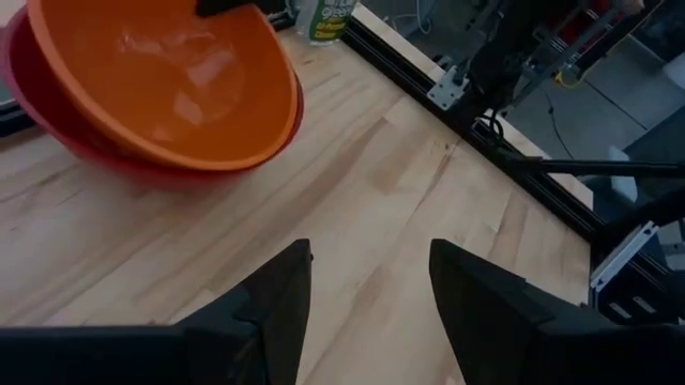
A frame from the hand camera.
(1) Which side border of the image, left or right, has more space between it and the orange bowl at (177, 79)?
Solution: right
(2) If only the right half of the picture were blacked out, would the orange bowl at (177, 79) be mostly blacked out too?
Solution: no
